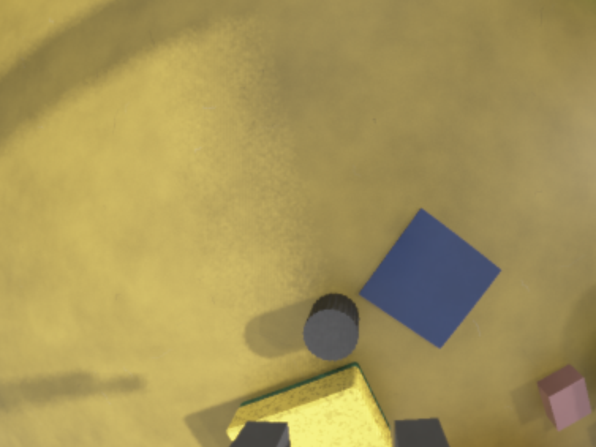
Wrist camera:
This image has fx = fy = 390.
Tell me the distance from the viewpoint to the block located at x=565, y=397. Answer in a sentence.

Along the camera's viewing axis, the block located at x=565, y=397 is 7.2 inches out.

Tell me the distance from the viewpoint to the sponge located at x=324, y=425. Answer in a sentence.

Along the camera's viewing axis, the sponge located at x=324, y=425 is 7.7 inches out.

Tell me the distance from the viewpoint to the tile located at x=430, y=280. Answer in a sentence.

Along the camera's viewing axis, the tile located at x=430, y=280 is 8.3 inches out.

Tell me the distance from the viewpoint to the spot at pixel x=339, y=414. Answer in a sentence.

Along the camera's viewing axis, the spot at pixel x=339, y=414 is 7.6 inches out.

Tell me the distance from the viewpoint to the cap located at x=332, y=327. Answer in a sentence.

Along the camera's viewing axis, the cap located at x=332, y=327 is 7.6 inches out.

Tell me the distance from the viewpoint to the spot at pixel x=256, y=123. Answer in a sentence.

Along the camera's viewing axis, the spot at pixel x=256, y=123 is 8.8 inches out.

